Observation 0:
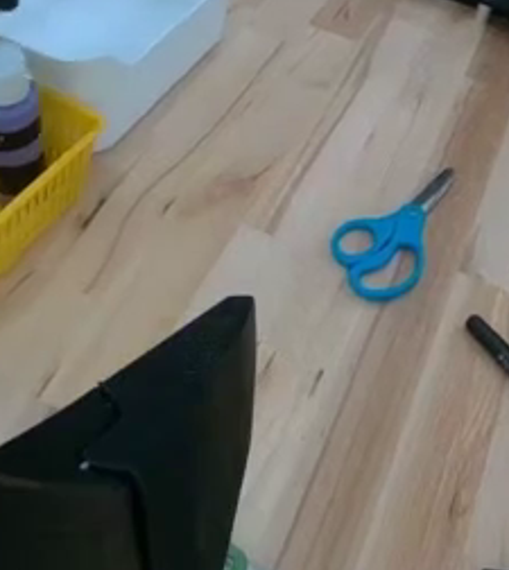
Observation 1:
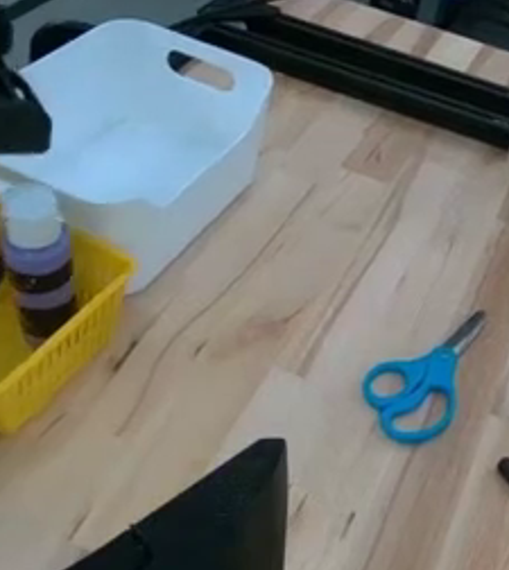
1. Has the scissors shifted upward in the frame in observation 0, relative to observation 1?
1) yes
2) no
1
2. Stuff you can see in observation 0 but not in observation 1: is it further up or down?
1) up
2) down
2
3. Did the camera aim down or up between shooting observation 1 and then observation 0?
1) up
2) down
2
